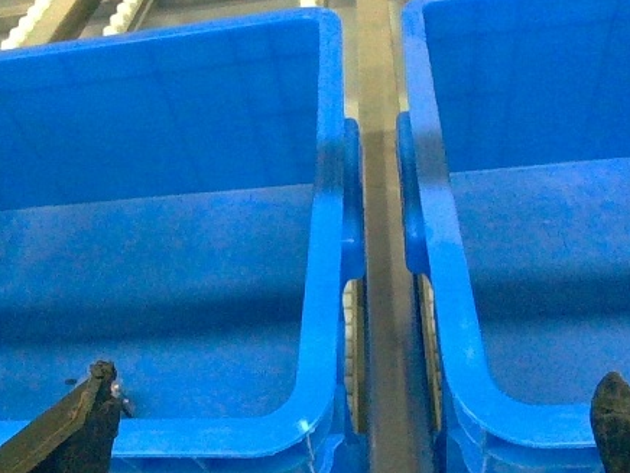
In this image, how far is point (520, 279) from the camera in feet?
1.43

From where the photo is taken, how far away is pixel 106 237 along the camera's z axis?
0.52 m

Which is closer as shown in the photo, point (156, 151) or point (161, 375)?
point (161, 375)

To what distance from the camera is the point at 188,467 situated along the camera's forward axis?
222mm

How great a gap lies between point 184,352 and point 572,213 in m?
0.32

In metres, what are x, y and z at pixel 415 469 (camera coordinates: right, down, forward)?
(0.058, 0.135, 0.329)

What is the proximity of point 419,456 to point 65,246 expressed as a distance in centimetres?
36.4

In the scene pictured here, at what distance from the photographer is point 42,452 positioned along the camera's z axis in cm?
7.5

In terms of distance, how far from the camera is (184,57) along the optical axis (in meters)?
0.43

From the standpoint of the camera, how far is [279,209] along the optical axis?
0.51 meters

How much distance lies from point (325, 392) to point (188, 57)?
1.008 feet

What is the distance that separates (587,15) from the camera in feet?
1.33

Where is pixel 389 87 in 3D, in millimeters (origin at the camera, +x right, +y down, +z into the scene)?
(75, -150, 596)

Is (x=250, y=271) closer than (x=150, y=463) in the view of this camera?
No

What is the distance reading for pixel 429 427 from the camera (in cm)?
34.8

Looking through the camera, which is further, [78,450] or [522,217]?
[522,217]

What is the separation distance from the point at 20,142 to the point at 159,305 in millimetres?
192

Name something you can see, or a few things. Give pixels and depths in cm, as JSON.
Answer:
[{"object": "metal strip", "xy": [385, 337], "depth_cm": 39.9}]
